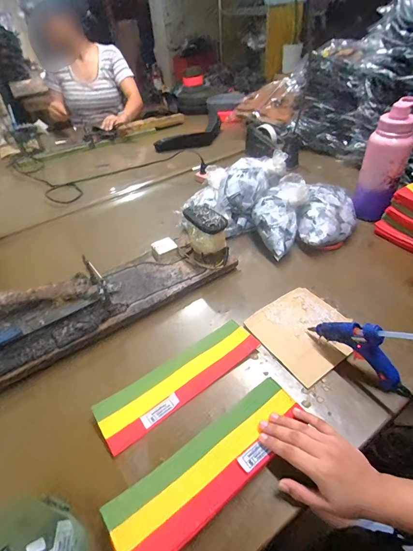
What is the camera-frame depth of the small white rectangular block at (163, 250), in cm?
68.4
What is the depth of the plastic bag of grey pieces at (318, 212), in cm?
72.8
